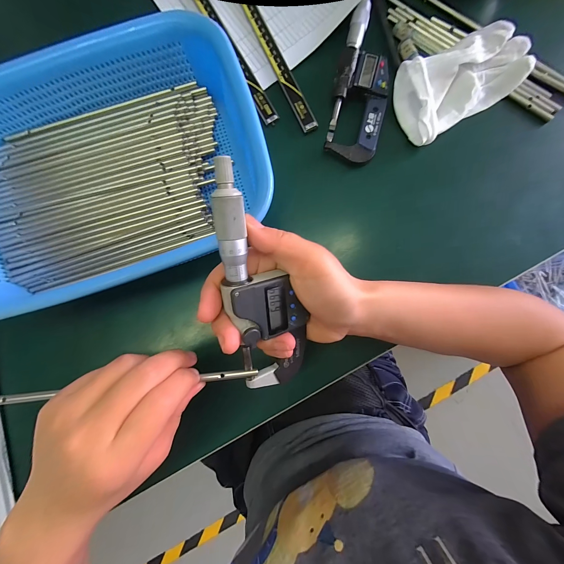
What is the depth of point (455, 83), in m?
0.234
